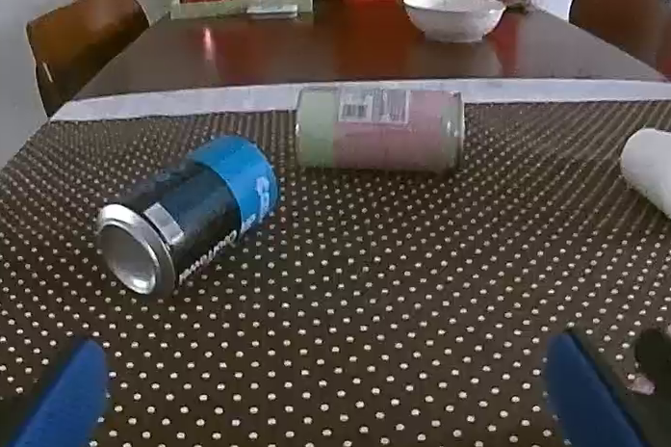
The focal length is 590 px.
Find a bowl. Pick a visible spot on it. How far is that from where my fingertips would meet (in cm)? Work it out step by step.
Where the fingertips would meet: pixel (321, 330), depth ≈ 13.1 cm
Bowl: pixel (453, 14), depth ≈ 90.1 cm
Forward = object depth − fingertip depth = 90.1 − 13.1 = 77.0 cm
Right of the fingertips ≈ 20.8 cm
Down from the fingertips ≈ -29.0 cm
Straight-line distance = √(forward² + right² + down²) = √(77.0² + 20.8² + (-29.0)²) = 84.9 cm
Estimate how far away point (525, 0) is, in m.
1.226
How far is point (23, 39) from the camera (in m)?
1.466
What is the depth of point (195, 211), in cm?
35.2
